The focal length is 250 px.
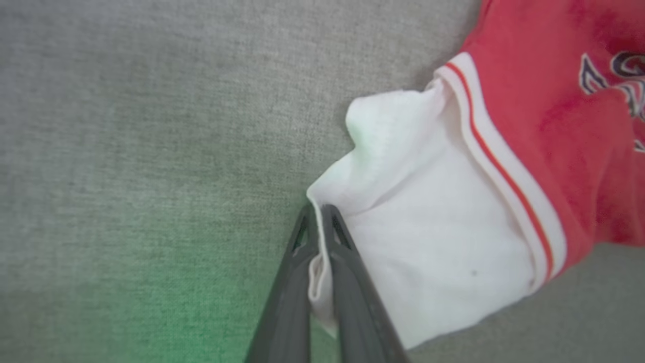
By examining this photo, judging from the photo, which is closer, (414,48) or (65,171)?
(65,171)

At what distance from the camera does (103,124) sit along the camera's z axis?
0.080m

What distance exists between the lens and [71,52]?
78 millimetres

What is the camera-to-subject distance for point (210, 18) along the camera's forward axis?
0.291 ft

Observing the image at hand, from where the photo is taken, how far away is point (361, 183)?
0.092 metres

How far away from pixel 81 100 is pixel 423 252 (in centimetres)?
13.6

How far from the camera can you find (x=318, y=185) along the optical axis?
9.4 cm

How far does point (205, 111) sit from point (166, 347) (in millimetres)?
87

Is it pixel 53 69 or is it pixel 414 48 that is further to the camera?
pixel 414 48

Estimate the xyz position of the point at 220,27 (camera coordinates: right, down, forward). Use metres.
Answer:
(-0.037, -0.054, 0.089)

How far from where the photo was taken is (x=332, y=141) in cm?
9.7

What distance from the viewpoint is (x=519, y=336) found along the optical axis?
0.118 m

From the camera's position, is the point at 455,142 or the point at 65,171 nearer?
the point at 65,171

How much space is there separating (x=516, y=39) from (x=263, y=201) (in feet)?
0.450

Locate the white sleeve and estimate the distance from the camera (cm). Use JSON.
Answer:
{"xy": [428, 227], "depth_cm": 10.2}

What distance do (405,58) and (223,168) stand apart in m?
0.087

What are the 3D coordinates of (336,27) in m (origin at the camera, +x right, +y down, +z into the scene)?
(0.006, -0.059, 0.099)

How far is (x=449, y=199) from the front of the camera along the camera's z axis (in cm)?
10.4
